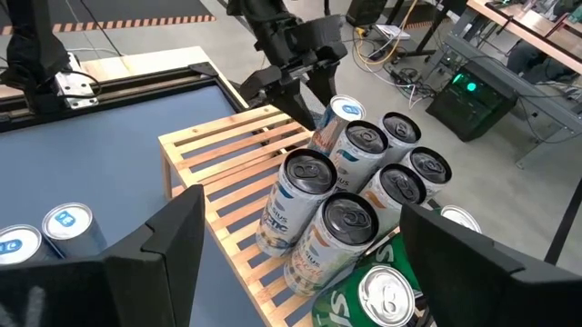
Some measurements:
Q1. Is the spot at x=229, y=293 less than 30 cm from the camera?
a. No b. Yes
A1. a.

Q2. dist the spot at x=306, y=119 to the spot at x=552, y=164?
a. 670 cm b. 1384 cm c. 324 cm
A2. c.

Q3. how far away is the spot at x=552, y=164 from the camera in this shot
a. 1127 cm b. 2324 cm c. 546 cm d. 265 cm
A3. d.

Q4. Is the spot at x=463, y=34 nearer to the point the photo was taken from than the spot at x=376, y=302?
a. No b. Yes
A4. a.

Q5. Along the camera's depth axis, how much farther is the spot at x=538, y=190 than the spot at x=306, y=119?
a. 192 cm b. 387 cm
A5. a.

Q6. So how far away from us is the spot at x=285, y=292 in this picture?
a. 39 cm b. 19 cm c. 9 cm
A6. a.

